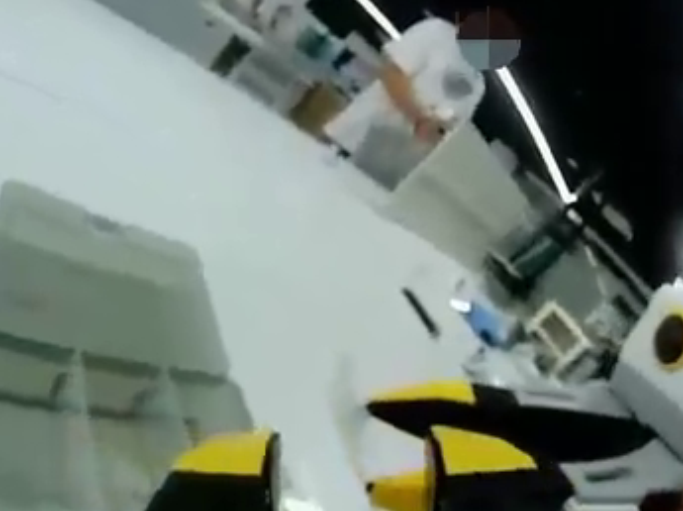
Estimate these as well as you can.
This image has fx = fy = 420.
**Question:** Now find how far pixel (107, 103) is from pixel (470, 428). Use cm.
**Answer:** The distance is about 56.1 cm.

**Question:** Now find how far pixel (10, 240) is from pixel (90, 428). Use cm.
**Answer:** The distance is about 12.0 cm.

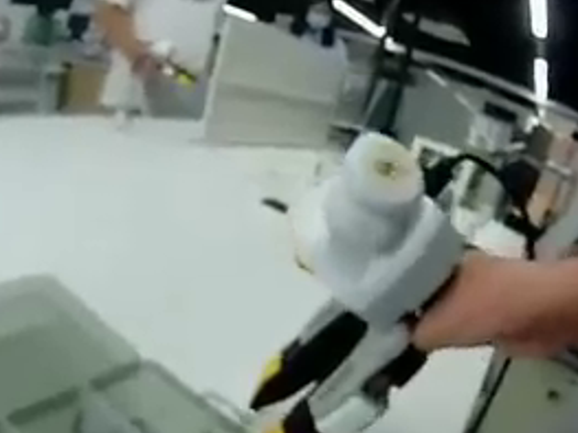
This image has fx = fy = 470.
**Question:** Now find how far pixel (260, 34) is from the person at (172, 5). Use cm.
**Answer:** The distance is about 35.4 cm.

**Question:** Now find how far pixel (137, 328) is from pixel (420, 275). Use cm.
**Answer:** The distance is about 25.7 cm.

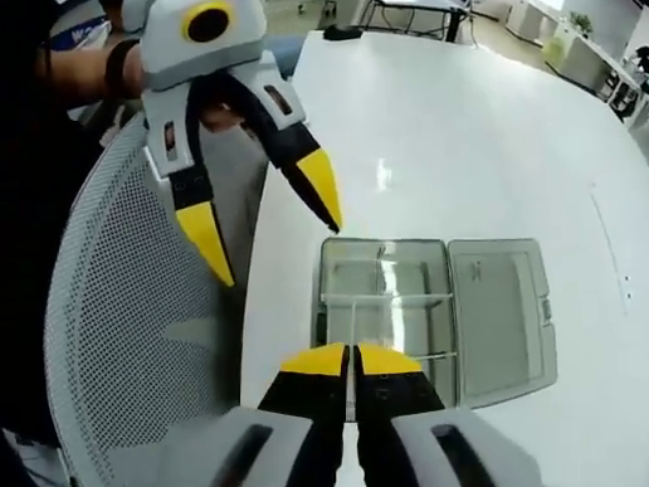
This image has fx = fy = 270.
**Question:** Now find how far pixel (374, 74) is from pixel (427, 122). Use cm.
**Answer:** The distance is about 16.3 cm.

**Question:** Now find how far pixel (429, 186) is from pixel (249, 345). Use cm.
**Answer:** The distance is about 28.4 cm.

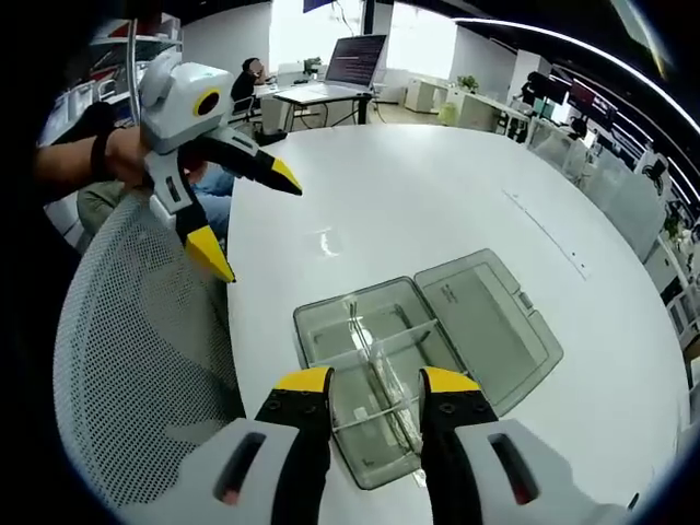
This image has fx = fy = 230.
**Question:** Now find how far pixel (299, 234) is from the box at (328, 328). Use cm.
**Answer:** The distance is about 15.3 cm.

**Question:** Now find how far pixel (514, 387) is from pixel (406, 326). Use cm.
**Answer:** The distance is about 13.2 cm.

